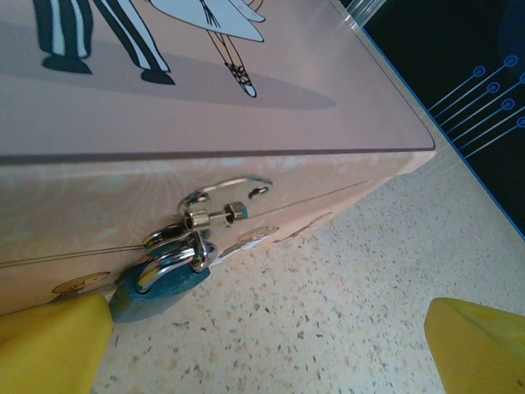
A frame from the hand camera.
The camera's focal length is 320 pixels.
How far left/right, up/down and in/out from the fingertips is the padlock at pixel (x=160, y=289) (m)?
0.031 meters to the left, 0.007 meters up and 0.002 meters forward to reach the padlock at pixel (x=160, y=289).
